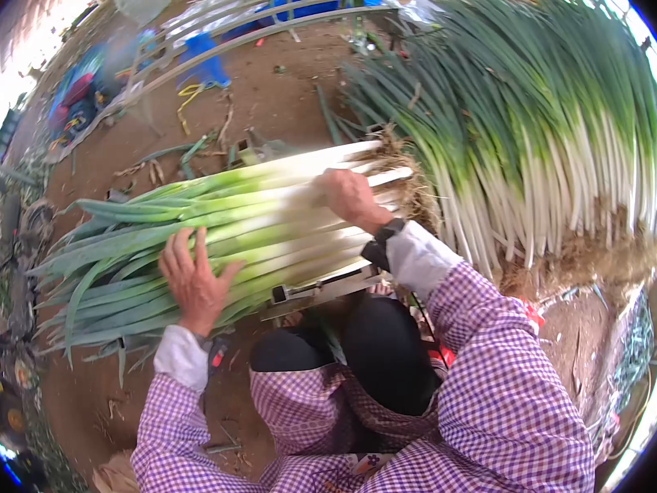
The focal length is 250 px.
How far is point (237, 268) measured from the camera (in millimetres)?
397

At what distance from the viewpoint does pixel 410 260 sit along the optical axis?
13.08 inches

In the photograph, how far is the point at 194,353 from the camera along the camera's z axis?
29.8cm

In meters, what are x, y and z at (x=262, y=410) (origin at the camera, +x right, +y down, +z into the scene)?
(-0.096, 0.247, 0.312)

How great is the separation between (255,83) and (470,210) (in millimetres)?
1068

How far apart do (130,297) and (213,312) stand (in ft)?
0.632

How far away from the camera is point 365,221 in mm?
380

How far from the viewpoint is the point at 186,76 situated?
0.907 metres

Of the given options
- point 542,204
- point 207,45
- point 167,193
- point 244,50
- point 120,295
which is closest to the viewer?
point 120,295

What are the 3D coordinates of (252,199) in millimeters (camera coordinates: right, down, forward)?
(-135, -83, 428)

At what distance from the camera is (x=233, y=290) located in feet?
1.358

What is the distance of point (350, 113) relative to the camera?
0.893 meters

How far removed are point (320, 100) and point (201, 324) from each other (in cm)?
94.8

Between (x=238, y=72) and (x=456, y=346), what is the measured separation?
1.392 meters

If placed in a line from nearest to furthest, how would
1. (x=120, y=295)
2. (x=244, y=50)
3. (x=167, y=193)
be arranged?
1. (x=120, y=295)
2. (x=167, y=193)
3. (x=244, y=50)

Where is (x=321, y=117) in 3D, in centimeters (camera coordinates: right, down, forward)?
(-2.7, -51.7, 92.5)

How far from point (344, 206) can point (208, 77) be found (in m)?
1.161

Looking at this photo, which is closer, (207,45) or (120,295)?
(120,295)

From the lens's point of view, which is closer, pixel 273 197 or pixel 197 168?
pixel 273 197

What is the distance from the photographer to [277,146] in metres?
0.915

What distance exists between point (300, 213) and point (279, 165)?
4.62 inches

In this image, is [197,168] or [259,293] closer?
[259,293]

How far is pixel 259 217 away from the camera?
0.442 m
